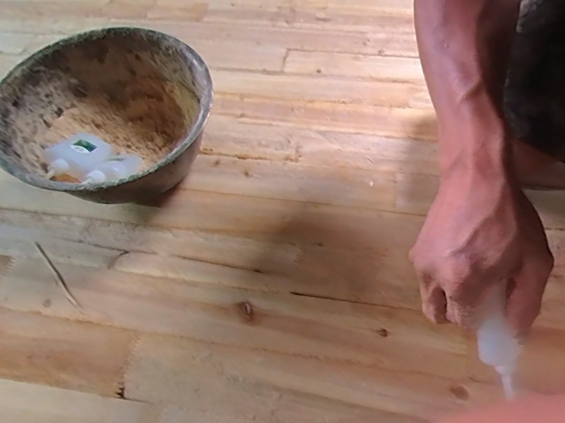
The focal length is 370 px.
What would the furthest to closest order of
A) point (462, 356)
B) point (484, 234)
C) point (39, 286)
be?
point (39, 286), point (462, 356), point (484, 234)

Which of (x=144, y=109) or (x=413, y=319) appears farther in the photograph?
(x=144, y=109)

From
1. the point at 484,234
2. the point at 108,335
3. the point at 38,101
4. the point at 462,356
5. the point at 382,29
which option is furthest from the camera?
the point at 382,29

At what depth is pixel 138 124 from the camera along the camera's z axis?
521 mm

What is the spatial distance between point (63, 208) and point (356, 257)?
1.220 ft

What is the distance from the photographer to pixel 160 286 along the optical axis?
408 millimetres

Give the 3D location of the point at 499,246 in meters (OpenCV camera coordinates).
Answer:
(0.144, 0.023, 0.235)

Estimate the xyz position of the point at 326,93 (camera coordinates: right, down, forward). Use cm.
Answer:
(6.8, -18.0, 55.2)

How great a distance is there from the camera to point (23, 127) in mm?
465

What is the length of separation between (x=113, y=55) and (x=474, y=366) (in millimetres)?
571

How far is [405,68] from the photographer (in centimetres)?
57.0

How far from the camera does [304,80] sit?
0.573 metres

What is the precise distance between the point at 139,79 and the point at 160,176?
0.189 metres

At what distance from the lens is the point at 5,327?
0.404m

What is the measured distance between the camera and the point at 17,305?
0.417 m

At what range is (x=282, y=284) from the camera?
0.393 meters

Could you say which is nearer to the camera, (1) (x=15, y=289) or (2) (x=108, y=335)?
(2) (x=108, y=335)

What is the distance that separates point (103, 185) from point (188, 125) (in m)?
0.158

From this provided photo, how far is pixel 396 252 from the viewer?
0.402m

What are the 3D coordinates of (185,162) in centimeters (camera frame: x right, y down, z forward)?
(-11.4, -5.8, 44.2)

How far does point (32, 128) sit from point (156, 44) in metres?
0.187

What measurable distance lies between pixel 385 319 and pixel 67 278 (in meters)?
0.356

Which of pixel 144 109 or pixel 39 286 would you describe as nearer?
pixel 39 286
